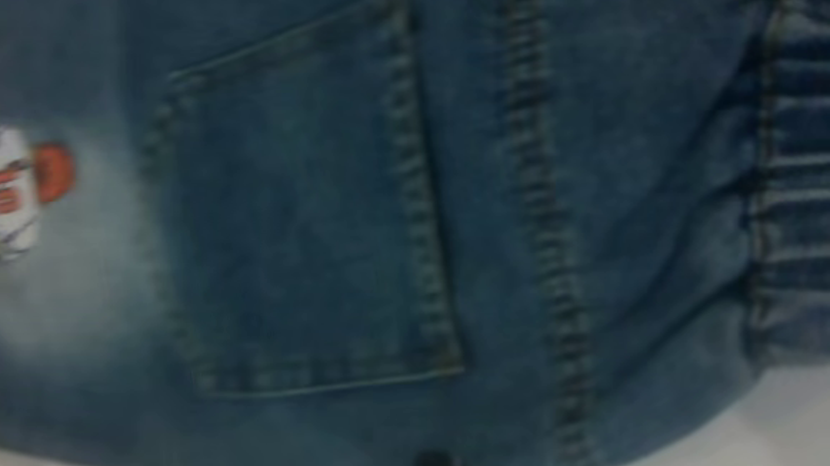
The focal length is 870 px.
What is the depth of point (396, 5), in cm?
27.8
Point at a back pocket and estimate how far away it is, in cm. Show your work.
Pixel: (302, 278)
Opposite edges: (267, 40), (320, 389)
Size in the image = √((320 − 267)² + (389 − 40)²) = 353 px
Actual size ≈ 12.6 cm
Depth = focal length × actual size / size in the image = 870 × 12.6 / 353 = 31.1 cm
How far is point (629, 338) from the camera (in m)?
0.240
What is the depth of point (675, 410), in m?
0.235
